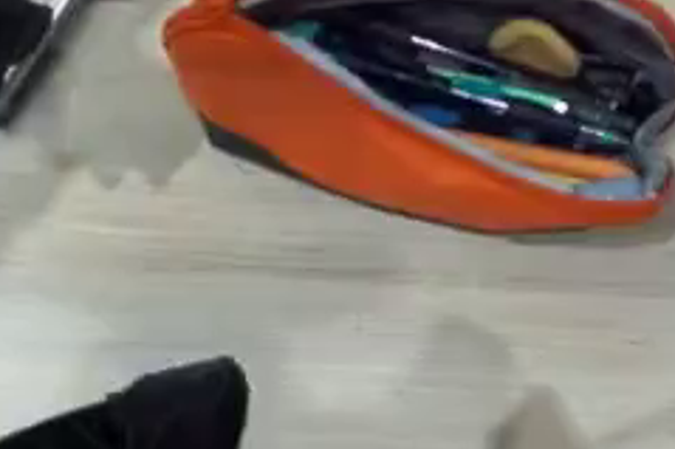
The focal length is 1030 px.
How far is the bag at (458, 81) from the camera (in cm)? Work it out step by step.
True span ≈ 20.6 cm
Edges: (180, 11), (665, 133)
Apparent span = √((665 − 180)² + (133 − 11)²) = 500 px
Depth = focal length × true span ÷ apparent span = 1030 × 20.6 ÷ 500 = 42.4 cm
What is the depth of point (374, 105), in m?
0.406
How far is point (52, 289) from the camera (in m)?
0.500
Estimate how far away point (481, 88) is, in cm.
45.0
